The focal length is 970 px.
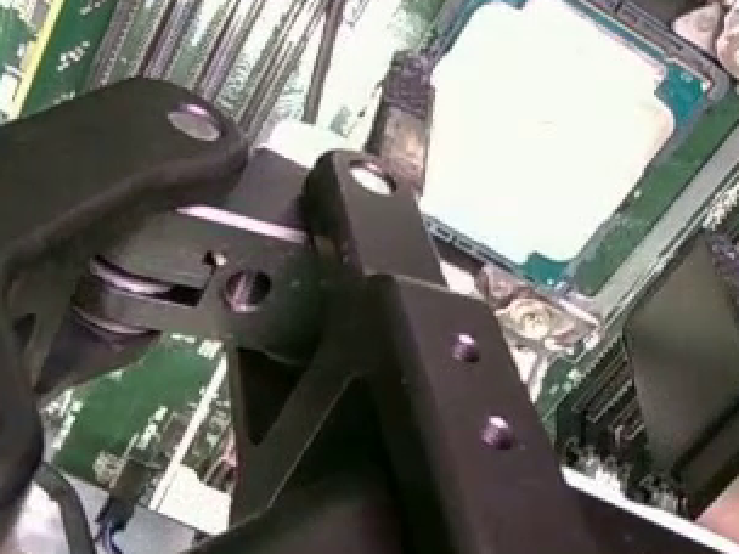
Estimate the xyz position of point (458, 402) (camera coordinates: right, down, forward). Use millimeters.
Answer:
(7, 10, 78)

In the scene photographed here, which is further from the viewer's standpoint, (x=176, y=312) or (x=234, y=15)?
(x=234, y=15)

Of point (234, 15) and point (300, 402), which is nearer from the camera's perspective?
point (300, 402)

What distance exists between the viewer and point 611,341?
20.8 cm

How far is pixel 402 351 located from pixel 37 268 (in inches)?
1.20

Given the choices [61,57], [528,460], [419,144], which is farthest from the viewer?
[61,57]

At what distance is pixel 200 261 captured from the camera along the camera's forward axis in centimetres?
10.3

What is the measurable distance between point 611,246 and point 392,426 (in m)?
0.125

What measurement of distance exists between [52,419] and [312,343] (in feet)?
0.498

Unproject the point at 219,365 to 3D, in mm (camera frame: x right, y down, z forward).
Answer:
(-34, 20, 228)

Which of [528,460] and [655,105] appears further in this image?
[655,105]

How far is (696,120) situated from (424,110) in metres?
0.070

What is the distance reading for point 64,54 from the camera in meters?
0.166

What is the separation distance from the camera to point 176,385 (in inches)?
9.13

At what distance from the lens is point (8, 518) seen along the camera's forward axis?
2.54 inches

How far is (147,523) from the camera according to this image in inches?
10.84

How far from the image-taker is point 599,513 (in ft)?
0.275

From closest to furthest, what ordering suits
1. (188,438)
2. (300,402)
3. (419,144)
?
1. (300,402)
2. (419,144)
3. (188,438)

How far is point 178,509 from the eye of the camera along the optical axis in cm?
24.9

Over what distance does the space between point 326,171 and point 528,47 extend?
72 mm

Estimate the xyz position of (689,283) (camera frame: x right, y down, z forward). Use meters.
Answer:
(0.049, 0.001, 0.144)

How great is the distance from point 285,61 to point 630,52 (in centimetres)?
6.3

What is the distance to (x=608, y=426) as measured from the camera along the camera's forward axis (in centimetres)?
21.6
